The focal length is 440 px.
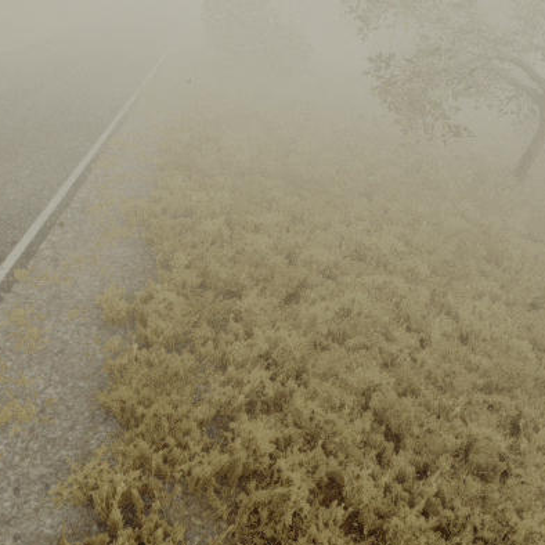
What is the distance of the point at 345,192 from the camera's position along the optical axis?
13267 millimetres

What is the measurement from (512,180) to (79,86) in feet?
56.5

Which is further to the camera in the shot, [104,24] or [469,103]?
[104,24]

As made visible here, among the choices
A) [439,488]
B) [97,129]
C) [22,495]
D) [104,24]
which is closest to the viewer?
[22,495]

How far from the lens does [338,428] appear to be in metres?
6.09

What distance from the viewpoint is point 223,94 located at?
21.0m

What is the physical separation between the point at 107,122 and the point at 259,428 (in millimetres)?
12538

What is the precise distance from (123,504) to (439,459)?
3.85m

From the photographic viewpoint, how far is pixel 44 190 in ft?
33.3

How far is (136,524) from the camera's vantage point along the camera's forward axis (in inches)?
201

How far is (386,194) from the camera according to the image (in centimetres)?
1269

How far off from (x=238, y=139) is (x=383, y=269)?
8.08 metres

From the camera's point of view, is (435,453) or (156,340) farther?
(156,340)

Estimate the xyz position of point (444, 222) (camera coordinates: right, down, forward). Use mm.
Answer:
(4720, -1446, 11983)

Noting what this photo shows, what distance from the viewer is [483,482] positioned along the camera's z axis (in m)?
6.22

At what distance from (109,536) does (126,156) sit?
10.4 meters

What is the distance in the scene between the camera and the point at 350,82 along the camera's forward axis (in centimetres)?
2853

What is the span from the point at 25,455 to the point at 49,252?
419cm

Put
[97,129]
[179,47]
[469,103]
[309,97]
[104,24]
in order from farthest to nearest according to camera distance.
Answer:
1. [104,24]
2. [179,47]
3. [469,103]
4. [309,97]
5. [97,129]

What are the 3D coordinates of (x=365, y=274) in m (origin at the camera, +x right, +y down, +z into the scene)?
(1.94, -0.02, 9.26)

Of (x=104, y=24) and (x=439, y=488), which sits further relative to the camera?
(x=104, y=24)

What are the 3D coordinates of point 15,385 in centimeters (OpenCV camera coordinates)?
(-340, 144, 619)

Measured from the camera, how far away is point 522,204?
15.0 metres
